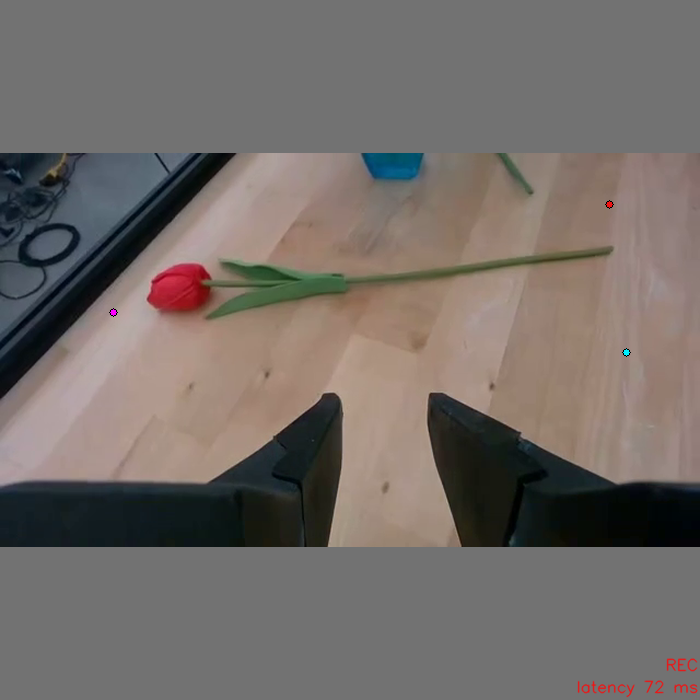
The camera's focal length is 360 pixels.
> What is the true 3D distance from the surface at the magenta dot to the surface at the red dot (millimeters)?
391 millimetres
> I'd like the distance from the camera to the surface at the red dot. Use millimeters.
268 millimetres
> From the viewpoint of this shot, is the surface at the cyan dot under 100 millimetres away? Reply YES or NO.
NO
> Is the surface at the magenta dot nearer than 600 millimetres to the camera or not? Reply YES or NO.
YES
